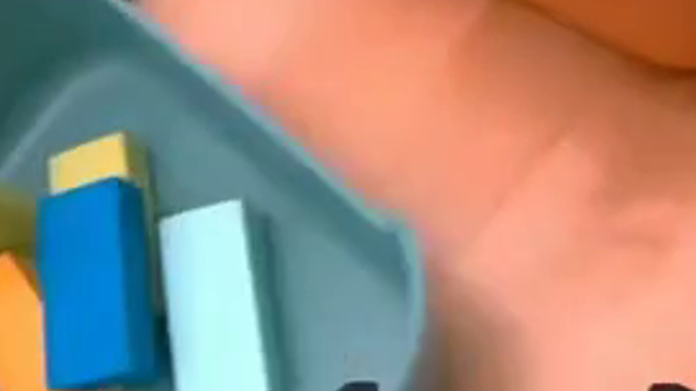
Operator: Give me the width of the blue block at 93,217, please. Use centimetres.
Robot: About 3.2 cm across.
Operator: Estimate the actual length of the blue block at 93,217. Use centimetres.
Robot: 6.2 cm or so.
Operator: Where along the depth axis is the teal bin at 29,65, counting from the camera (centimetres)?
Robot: That's 28.1 cm.
